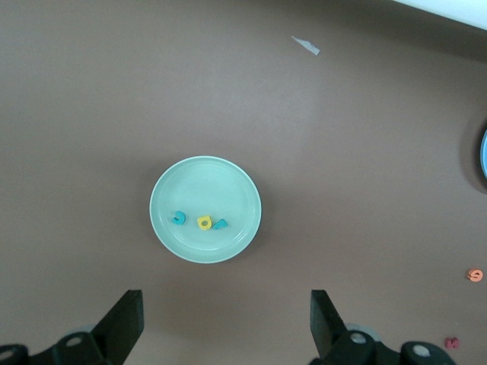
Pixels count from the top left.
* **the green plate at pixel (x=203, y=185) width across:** 19.7cm
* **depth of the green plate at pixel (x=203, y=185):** 53.9cm
